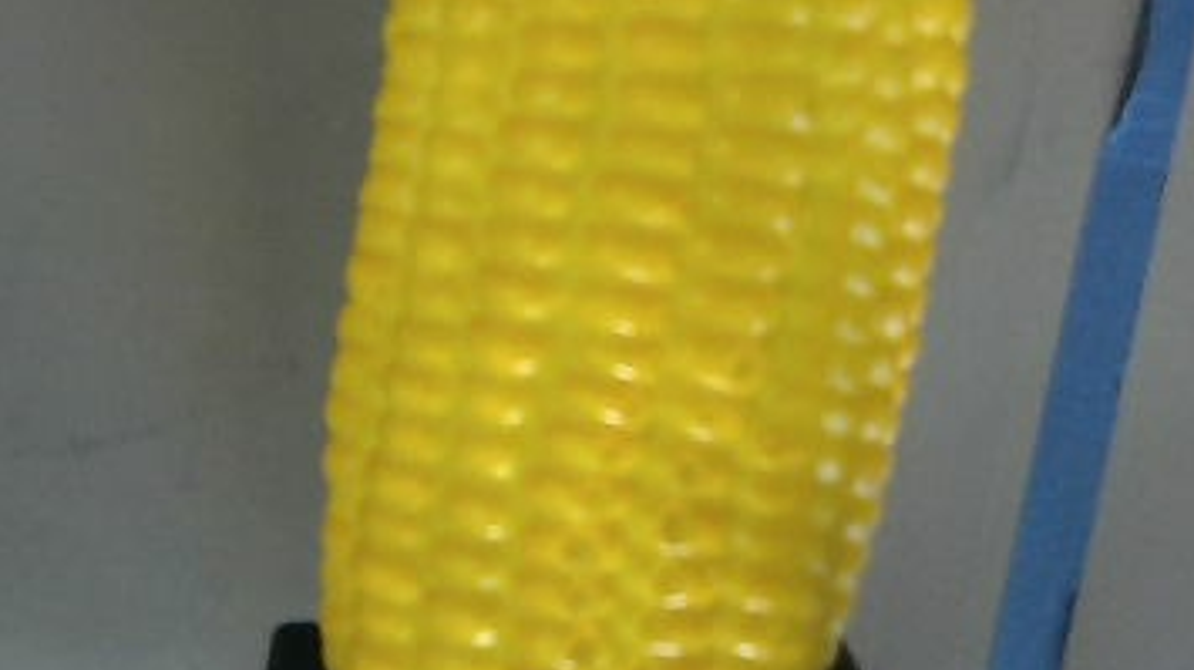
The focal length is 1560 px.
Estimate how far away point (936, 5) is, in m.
0.130
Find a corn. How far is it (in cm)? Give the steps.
Position in the image: (681, 5)
Edges: (352, 290), (908, 376)
Apparent span = sqrt((908 - 352)^2 + (376 - 290)^2) = 563 px
Real span: about 4.8 cm
Distance = focal length * real span / apparent span = 1560 * 4.8 / 563 = 13.3 cm
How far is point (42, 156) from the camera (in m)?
0.176
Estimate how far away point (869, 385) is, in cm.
12.9
